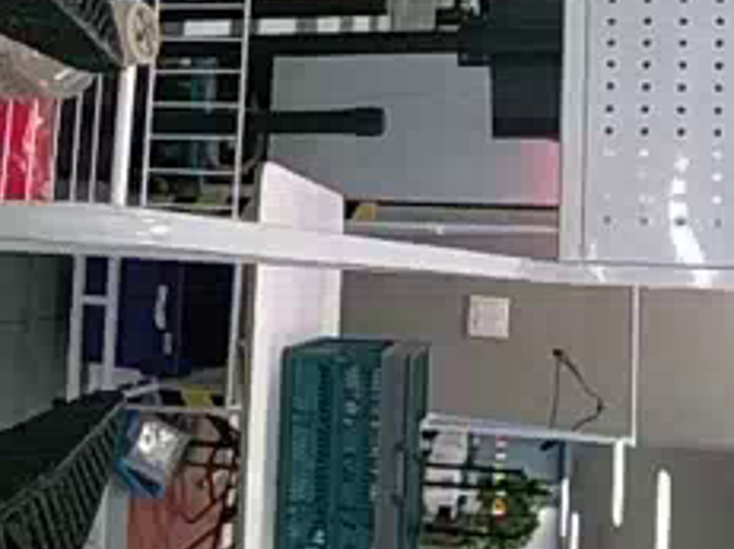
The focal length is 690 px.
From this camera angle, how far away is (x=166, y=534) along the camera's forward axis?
8.814 feet

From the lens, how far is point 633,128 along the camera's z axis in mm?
444

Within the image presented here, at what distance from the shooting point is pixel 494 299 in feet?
7.026

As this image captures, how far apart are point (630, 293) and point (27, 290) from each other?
5.545 ft

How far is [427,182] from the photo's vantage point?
87.58 inches

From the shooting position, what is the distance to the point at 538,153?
2.161 m

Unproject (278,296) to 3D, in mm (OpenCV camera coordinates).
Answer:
(-167, 40, 1320)

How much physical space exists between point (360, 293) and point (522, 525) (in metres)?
2.084

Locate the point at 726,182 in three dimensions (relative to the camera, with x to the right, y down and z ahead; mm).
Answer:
(232, -60, 433)

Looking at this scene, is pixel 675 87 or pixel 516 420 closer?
pixel 675 87

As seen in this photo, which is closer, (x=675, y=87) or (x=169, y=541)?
(x=675, y=87)

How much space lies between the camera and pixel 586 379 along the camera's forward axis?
6.739ft

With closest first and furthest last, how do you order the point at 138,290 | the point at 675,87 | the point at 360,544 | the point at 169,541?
the point at 675,87, the point at 360,544, the point at 138,290, the point at 169,541

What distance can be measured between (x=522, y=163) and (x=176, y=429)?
1420 mm

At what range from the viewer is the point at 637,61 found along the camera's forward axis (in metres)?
0.444

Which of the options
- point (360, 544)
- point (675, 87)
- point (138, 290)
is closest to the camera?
point (675, 87)

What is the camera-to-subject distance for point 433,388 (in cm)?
216.9

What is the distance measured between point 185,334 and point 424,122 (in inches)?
39.57

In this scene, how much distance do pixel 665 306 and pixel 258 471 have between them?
4.439 feet

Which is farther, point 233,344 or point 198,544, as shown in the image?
point 198,544

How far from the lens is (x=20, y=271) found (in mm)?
1818

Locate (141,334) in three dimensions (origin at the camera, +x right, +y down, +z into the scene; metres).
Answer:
(-0.577, 0.152, 1.802)

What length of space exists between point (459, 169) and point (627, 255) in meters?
1.798
